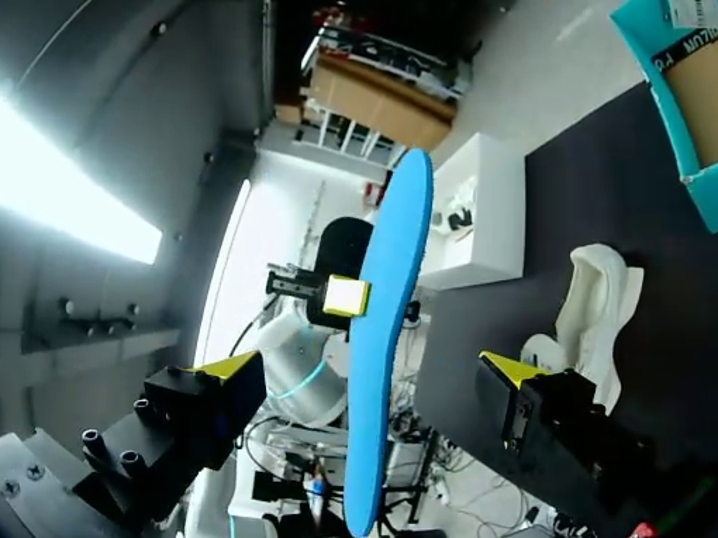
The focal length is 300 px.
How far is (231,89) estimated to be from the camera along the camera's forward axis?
142.88 inches

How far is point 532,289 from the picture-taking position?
0.513 meters

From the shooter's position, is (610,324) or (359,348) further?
(610,324)

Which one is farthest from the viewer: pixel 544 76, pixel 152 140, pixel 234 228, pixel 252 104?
pixel 234 228

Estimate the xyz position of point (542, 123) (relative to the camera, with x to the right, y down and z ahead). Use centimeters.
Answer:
(122.0, -95.9, 153.7)

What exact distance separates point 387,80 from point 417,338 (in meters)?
2.817

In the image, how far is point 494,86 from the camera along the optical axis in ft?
7.267

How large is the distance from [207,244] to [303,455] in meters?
3.748

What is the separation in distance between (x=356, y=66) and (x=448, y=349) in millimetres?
3235

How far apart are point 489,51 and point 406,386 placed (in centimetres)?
356.3

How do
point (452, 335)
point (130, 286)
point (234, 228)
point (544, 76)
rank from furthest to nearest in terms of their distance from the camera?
point (234, 228) > point (130, 286) > point (544, 76) > point (452, 335)

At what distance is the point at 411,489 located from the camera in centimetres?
170.3

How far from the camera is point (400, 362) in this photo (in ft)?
9.707

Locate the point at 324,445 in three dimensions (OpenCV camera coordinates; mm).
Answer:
(-280, 1379, 2026)

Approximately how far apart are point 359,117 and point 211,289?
11.345 feet

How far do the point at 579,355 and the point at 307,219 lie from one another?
15.866 ft

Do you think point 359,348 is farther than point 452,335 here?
No

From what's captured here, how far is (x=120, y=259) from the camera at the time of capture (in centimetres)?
275.7

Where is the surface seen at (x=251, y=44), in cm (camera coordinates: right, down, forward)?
(-143.0, -283.6, 283.9)

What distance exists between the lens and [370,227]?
11.90 inches

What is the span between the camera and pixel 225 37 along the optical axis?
260.3 centimetres

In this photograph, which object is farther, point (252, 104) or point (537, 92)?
point (252, 104)

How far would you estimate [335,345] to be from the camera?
3875mm
